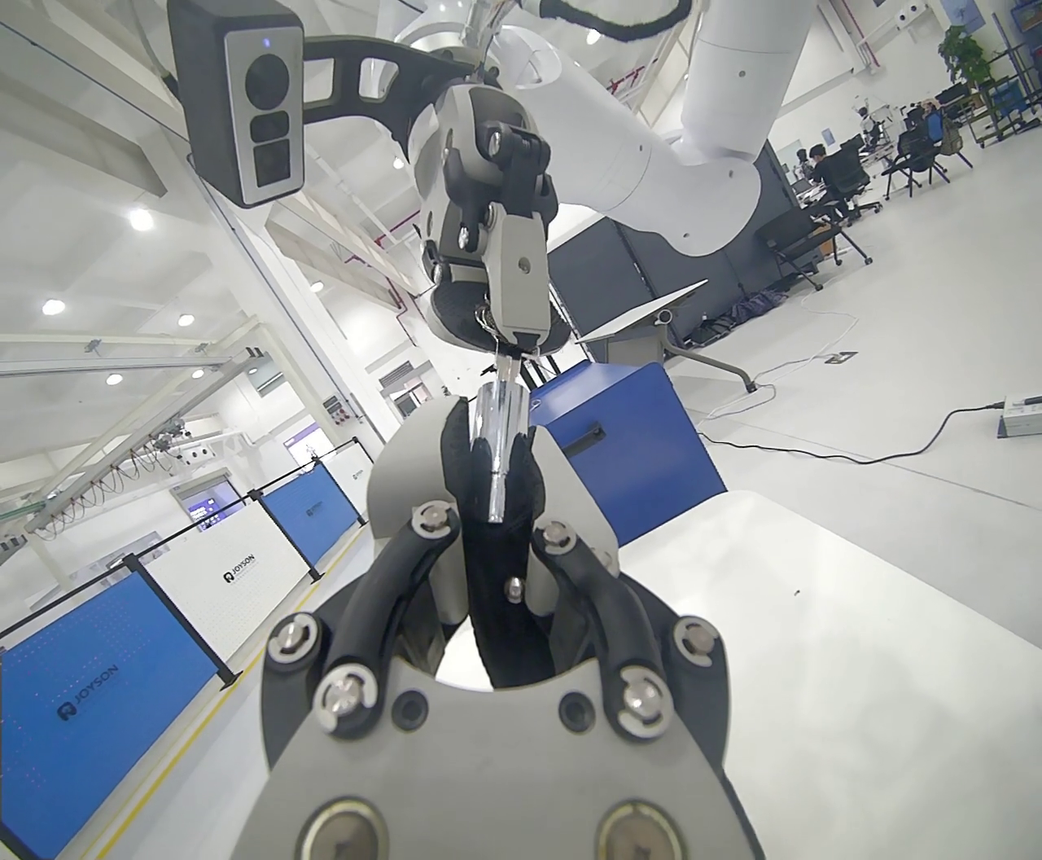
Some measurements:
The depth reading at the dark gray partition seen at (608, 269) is 3719 mm.
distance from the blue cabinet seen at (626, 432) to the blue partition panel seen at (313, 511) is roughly 4852 mm
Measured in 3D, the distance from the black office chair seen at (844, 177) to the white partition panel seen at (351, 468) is 7282 mm.
